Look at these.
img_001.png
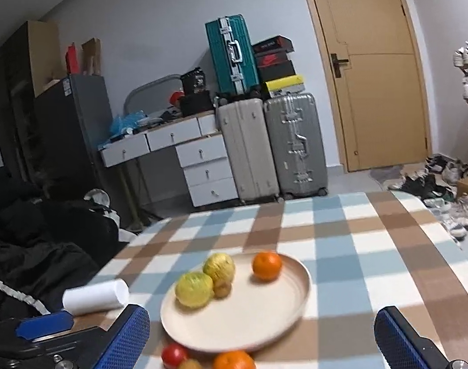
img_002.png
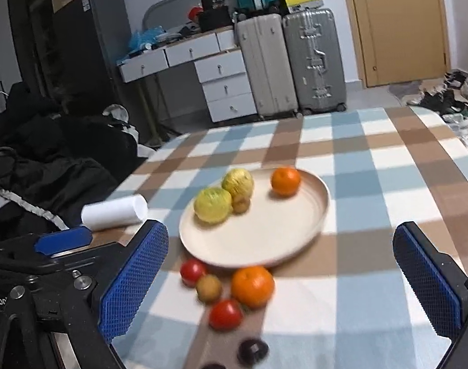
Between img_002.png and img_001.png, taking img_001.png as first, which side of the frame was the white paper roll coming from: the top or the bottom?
the bottom
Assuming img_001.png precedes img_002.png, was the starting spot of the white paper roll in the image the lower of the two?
yes
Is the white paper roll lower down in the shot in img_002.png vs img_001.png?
no
